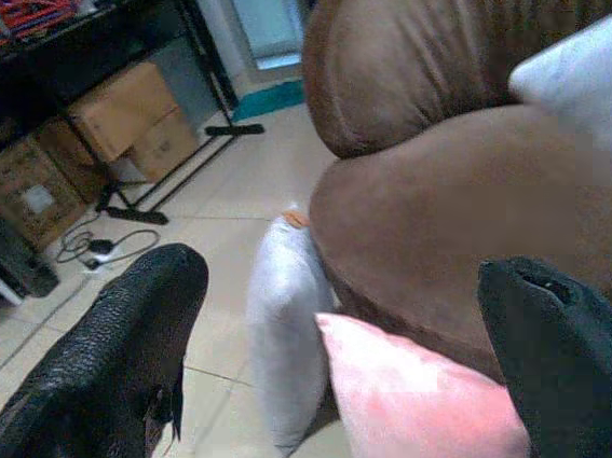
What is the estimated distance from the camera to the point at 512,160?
0.62 m

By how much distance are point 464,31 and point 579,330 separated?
0.82 m

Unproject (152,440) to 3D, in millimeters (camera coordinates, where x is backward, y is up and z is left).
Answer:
(-73, -36, 26)

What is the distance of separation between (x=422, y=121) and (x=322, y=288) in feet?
1.25

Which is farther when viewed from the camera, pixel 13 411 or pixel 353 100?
pixel 353 100

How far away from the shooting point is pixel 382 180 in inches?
27.79

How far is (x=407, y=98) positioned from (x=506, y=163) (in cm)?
24.4

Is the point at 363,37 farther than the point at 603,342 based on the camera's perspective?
Yes

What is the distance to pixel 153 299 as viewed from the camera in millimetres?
74

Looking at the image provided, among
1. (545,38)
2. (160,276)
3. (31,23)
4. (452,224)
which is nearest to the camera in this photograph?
(160,276)

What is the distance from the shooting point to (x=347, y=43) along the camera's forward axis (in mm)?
738

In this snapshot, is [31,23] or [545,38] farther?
[31,23]

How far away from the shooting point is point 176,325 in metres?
0.08

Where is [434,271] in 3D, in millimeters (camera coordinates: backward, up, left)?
(-539, -52, -158)

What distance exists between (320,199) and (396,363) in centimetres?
34.4

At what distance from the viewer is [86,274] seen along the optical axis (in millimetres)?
1534

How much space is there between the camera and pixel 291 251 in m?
0.71

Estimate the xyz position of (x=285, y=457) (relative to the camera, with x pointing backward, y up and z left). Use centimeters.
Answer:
(-82.5, -43.7, 3.9)

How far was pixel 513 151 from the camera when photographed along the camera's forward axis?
0.64m

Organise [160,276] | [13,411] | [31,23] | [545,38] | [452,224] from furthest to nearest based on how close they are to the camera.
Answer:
[31,23], [545,38], [452,224], [160,276], [13,411]

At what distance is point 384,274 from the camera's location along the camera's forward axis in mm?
579

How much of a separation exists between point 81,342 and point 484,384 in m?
0.47

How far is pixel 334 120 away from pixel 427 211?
0.28m
